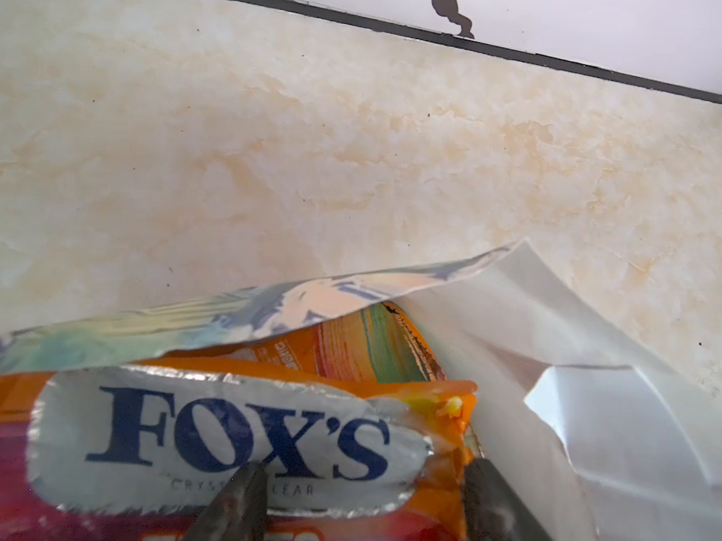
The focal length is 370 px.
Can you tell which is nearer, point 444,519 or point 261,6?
point 444,519

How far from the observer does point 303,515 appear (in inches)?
3.63

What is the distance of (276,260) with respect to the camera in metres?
0.332

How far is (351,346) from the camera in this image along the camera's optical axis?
0.448 feet

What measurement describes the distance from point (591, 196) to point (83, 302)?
53.7 centimetres

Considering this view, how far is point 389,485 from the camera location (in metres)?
0.095

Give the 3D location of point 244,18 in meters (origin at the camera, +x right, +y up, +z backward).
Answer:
(-0.123, 0.249, -0.394)

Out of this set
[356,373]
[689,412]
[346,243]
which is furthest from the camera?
[346,243]

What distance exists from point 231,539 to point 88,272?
0.954 feet

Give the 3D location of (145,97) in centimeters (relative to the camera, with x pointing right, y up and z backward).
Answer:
(-19.6, 14.8, -34.1)

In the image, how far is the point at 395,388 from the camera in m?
0.102

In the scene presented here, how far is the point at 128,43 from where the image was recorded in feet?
1.151

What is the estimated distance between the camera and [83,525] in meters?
0.083

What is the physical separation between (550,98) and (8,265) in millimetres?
592

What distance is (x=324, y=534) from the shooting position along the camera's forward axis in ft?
0.299

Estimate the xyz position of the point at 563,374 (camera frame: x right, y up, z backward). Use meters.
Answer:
(0.058, -0.028, -0.106)

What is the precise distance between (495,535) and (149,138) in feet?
1.220

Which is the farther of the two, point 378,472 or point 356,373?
point 356,373

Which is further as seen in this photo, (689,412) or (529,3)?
(529,3)

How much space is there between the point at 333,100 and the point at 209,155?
0.461ft

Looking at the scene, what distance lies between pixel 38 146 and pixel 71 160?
0.027 meters

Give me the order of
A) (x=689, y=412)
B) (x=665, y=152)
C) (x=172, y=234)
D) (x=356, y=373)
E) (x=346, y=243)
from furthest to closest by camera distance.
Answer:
(x=665, y=152) > (x=346, y=243) > (x=172, y=234) > (x=356, y=373) > (x=689, y=412)

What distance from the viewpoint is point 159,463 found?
90 millimetres
